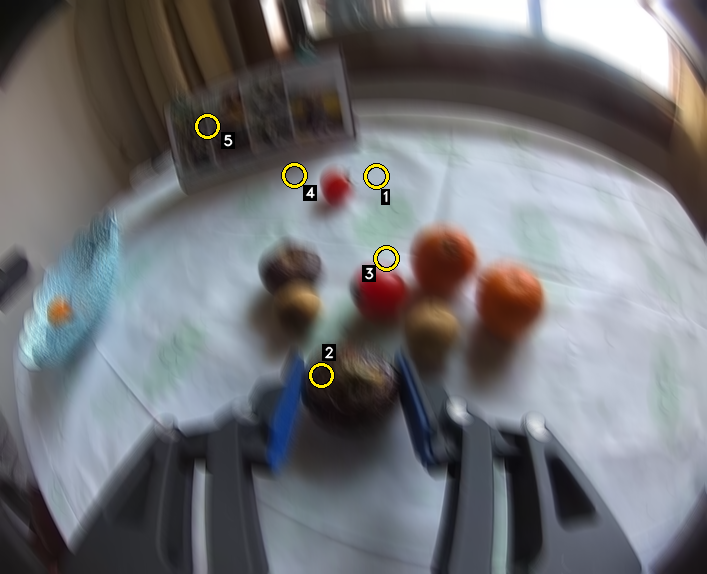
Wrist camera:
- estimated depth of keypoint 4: 294 mm.
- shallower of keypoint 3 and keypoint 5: Keypoint 3.
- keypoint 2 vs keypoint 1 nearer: Keypoint 2.
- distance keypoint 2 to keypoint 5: 405 mm.
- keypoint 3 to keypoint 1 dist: 120 mm.
